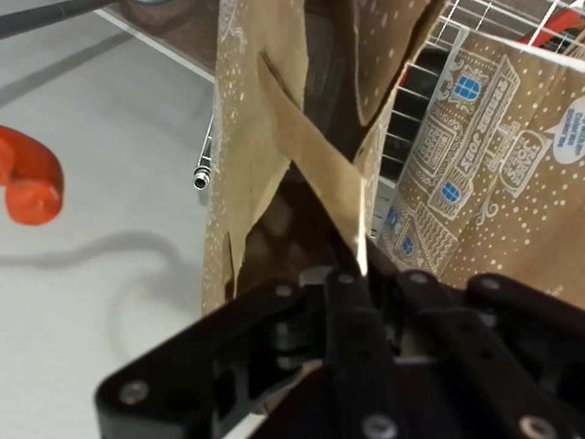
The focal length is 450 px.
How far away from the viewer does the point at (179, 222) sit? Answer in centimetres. 72.6 cm
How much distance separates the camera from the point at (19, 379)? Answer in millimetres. 395 mm
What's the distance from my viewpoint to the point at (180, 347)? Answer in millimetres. 98 mm
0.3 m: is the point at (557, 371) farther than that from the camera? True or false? false
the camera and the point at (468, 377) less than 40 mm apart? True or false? false
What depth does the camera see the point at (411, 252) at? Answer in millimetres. 563 mm
